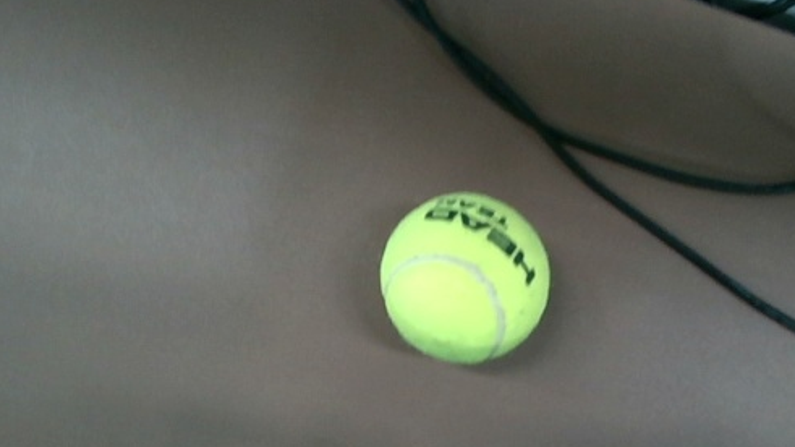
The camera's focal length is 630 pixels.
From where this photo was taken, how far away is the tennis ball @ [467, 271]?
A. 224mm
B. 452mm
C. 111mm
A. 224mm
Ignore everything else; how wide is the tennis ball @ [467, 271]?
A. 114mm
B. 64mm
B. 64mm
